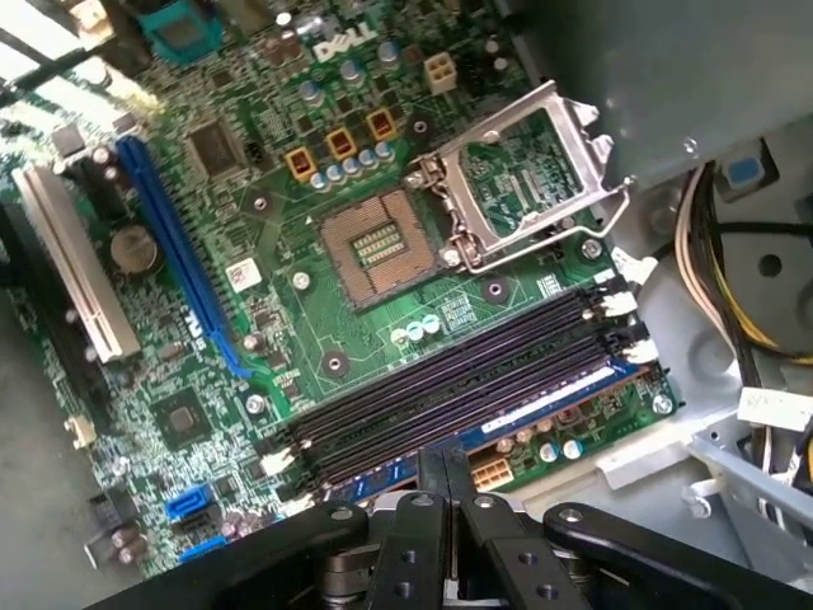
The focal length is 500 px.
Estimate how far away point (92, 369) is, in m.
0.214
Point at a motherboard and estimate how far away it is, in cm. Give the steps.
Location: (269, 305)
Edges: (23, 327), (600, 179)
Size in the image = √((600 − 23)² + (327 − 179)²) = 596 px
Actual size ≈ 25.1 cm
Distance from the camera = focal length × actual size ÷ size in the image = 500 × 25.1 ÷ 596 = 21.1 cm
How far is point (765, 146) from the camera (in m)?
0.216
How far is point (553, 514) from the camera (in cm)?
10.6
